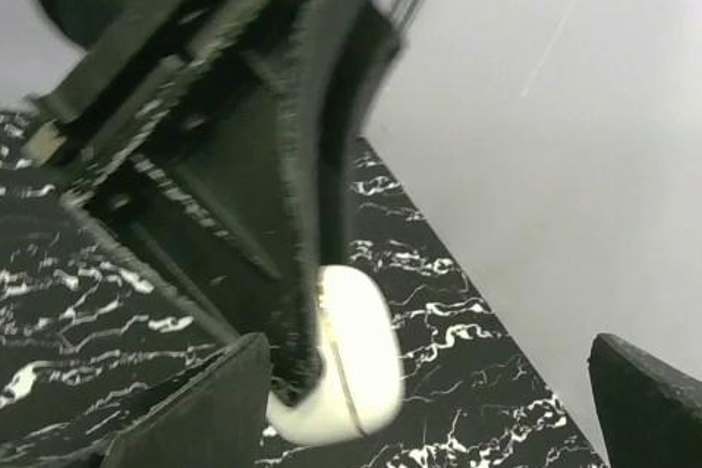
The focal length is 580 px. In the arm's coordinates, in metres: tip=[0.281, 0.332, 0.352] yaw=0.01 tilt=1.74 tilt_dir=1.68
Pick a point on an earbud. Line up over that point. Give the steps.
Earbud: at (356, 396)
Where the gripper would land: (373, 410)
Error right in the image ~ -0.005 m
Error up in the image ~ 0.002 m
Image right, in the arm's axes = (cos(yaw), sin(yaw)) = (cos(0.01), sin(0.01)) = (1.000, 0.010)
Image up, in the arm's axes = (-sin(yaw), cos(yaw)) = (-0.010, 1.000)
Move = error right * image right + error up * image up = -0.005 * (1.000, 0.010) + 0.002 * (-0.010, 1.000) = (-0.005, 0.002) m
Target = tip + move = (0.281, 0.332) + (-0.005, 0.002) = (0.276, 0.334) m
Length of the move = sqrt((-0.005)**2 + 0.002**2) = 0.005 m
Lined up before moving (within 0.02 m)? 0.005 < 0.02, so yes
